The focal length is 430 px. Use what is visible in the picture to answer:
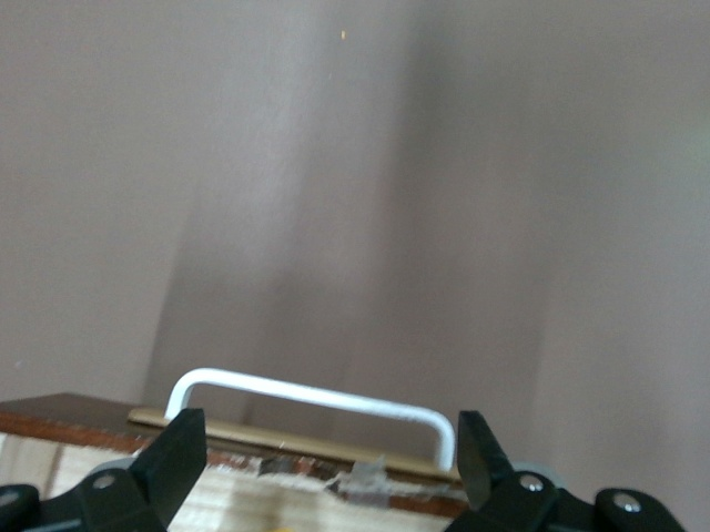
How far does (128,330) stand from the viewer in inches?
15.17

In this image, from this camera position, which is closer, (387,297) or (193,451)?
(193,451)

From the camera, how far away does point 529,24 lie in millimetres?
446

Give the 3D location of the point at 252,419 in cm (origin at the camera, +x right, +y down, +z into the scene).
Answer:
(-9.5, 13.4, 38.5)

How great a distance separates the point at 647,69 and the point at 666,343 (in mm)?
285

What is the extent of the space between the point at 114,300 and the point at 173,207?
100mm

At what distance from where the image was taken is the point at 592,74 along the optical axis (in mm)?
444

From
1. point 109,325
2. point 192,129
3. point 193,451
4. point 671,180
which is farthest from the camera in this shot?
point 671,180

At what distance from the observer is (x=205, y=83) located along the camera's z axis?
1.363 feet

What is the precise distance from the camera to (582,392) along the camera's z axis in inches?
16.06

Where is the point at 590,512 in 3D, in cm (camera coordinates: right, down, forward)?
(5.5, 5.7, 10.1)

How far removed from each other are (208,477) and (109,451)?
0.222 feet

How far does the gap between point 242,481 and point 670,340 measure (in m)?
0.415

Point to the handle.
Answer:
[322, 396]

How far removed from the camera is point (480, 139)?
42.9 cm

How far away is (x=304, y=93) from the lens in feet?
1.383

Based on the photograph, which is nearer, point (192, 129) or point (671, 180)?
point (192, 129)

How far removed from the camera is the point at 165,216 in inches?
15.70
